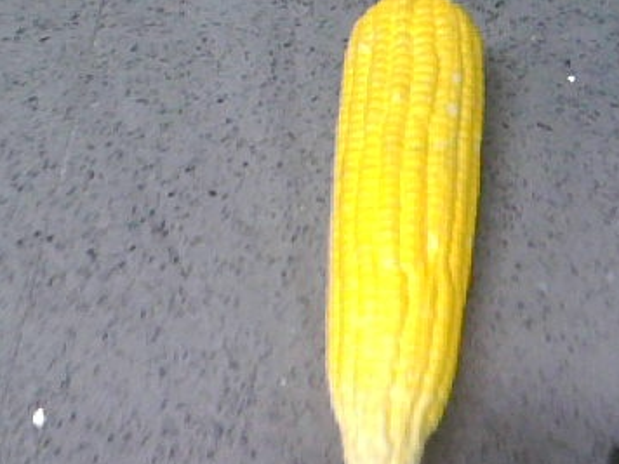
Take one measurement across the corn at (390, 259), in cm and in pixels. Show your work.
True span ≈ 4.6 cm
Edges: (328, 255), (470, 265)
Span in pixels = √((470 − 328)² + (265 − 255)²) = 142 px
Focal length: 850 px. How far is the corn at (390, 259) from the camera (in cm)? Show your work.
Distance = focal length × true span ÷ span in pixels = 850 × 4.6 ÷ 142 = 27.5 cm
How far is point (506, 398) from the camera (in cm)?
29.1
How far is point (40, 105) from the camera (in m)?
0.34
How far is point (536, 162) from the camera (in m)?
0.33
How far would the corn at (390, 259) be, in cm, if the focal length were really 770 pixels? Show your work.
Distance = focal length × true span ÷ span in pixels = 770 × 4.6 ÷ 142 = 24.9 cm
